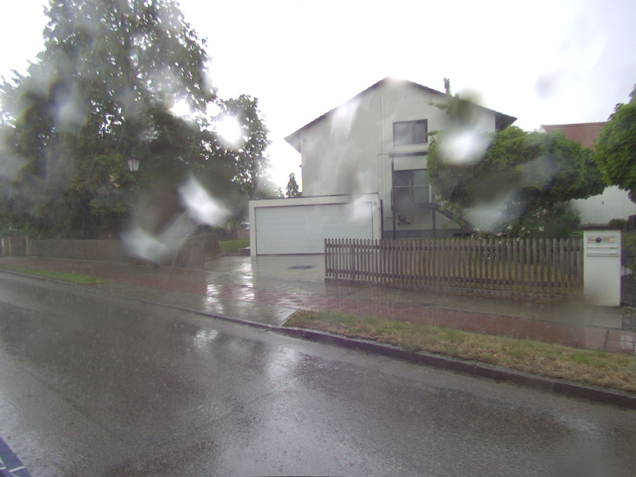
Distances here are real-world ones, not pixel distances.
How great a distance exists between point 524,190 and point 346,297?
5547mm

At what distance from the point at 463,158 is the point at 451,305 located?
491cm

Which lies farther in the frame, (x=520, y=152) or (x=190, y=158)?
(x=190, y=158)

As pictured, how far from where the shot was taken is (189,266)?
14.1m

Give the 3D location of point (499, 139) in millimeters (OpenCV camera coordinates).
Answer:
(5122, -2721, 11486)

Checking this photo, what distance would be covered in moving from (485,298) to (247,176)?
1555 centimetres

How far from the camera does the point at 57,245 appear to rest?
22.0 m

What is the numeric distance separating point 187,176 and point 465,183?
13965mm

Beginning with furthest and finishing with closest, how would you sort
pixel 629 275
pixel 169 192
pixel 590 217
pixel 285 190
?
1. pixel 285 190
2. pixel 590 217
3. pixel 169 192
4. pixel 629 275

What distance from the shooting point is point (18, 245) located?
26797 millimetres

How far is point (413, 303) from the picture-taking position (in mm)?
8505

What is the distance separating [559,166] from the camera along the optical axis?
430 inches

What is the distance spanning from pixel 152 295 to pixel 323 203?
383 inches

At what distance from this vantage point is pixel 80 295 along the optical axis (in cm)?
1019

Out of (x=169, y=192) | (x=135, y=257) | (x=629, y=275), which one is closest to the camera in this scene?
(x=629, y=275)

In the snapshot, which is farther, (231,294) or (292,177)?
(292,177)

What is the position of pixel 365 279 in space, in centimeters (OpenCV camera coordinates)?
(118, 98, 994)

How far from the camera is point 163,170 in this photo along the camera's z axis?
916 inches

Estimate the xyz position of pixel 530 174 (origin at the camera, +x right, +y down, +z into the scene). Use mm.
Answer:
(5506, -1627, 10586)

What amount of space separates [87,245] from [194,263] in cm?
916

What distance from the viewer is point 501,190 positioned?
10951 millimetres

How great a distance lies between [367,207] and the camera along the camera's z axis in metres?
17.7

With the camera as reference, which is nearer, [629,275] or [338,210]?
[629,275]
